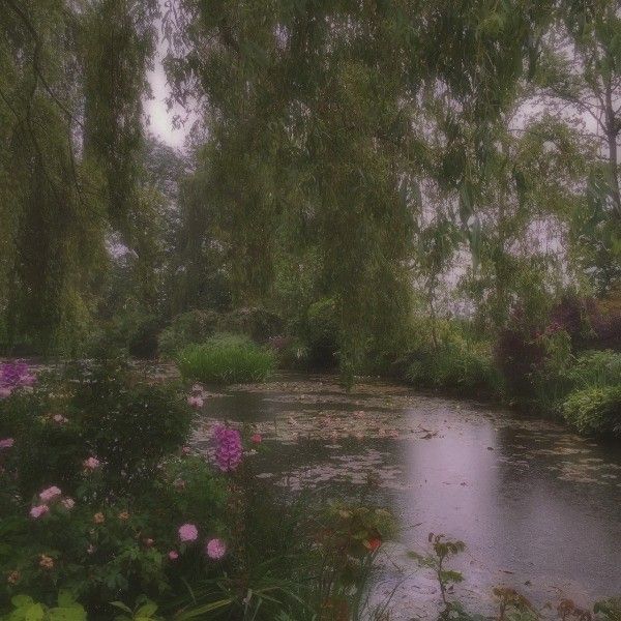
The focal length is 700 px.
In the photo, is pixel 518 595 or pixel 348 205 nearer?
pixel 518 595

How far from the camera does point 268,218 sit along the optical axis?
418 cm

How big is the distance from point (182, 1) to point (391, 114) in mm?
1299

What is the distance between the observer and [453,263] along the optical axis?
6707mm

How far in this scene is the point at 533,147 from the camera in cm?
655

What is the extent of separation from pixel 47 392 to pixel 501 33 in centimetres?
241

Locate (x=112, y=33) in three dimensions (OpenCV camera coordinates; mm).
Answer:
(-1182, -1652, 4195)

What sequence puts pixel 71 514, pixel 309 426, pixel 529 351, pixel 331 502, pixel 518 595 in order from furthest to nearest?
1. pixel 529 351
2. pixel 309 426
3. pixel 331 502
4. pixel 518 595
5. pixel 71 514

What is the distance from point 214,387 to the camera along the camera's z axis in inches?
519

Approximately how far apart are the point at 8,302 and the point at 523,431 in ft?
21.0

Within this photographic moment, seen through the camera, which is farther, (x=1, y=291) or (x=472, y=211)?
(x=1, y=291)

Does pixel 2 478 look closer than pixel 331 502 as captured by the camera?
Yes

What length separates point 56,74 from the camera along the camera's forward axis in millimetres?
4914

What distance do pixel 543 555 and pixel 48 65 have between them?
4554 mm

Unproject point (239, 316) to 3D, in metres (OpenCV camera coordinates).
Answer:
(-1.95, 0.16, 19.39)

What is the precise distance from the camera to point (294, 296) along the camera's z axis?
14227mm

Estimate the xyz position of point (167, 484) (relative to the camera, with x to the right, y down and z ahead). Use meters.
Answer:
(-0.56, 0.68, 2.76)

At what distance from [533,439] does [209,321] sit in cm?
1325

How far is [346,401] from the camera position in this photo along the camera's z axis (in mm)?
11219

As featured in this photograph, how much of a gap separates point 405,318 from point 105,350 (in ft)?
7.39

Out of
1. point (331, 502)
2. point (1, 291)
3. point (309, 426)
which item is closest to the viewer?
point (331, 502)

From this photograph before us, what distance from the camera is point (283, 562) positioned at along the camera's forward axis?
2998 millimetres

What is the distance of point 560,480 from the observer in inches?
239
